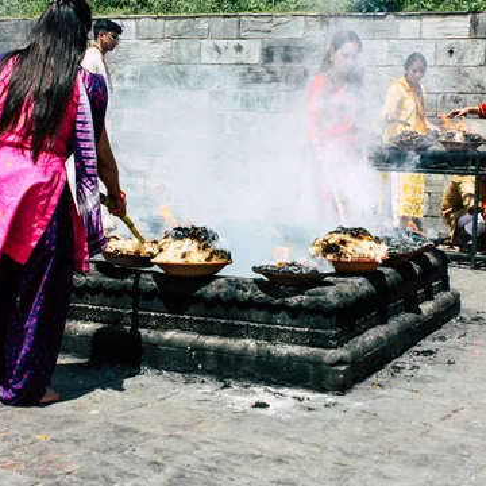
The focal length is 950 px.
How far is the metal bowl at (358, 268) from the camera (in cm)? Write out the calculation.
Edges: (331, 265), (380, 265)
Actual span: about 28.3 cm
Span in pixels = 380 - 331 = 49 px
Distance = focal length * actual span / span in pixels = 950 * 28.3 / 49 = 548.7 cm
